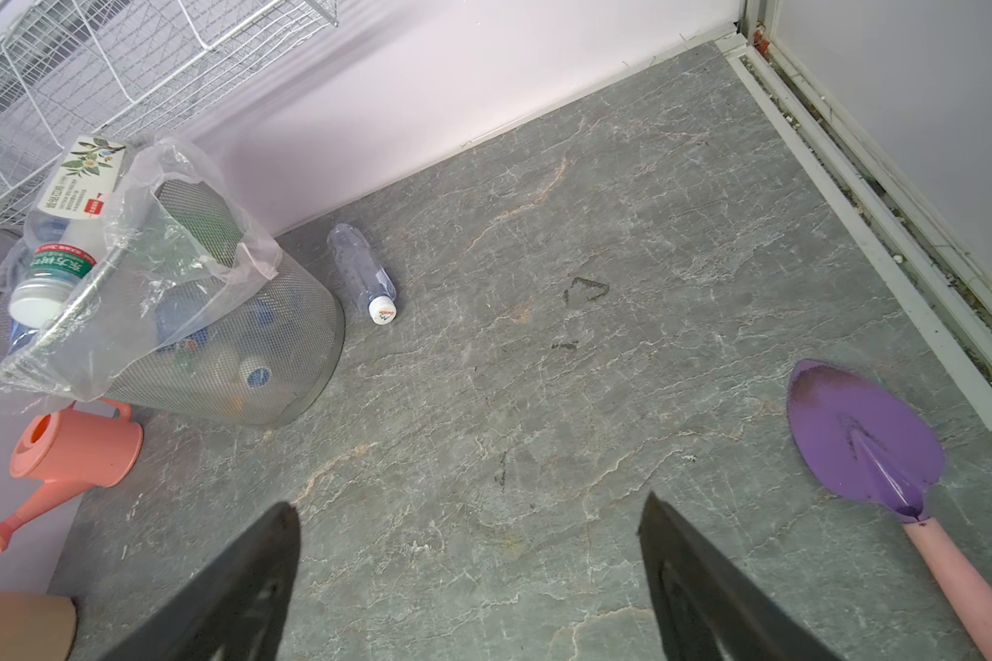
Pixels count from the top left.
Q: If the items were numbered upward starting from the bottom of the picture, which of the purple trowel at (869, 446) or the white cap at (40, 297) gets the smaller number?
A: the purple trowel
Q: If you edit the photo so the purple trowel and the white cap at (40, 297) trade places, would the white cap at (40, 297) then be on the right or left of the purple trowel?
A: right
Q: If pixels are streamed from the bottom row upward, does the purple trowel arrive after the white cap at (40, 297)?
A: no
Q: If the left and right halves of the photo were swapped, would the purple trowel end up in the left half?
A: yes
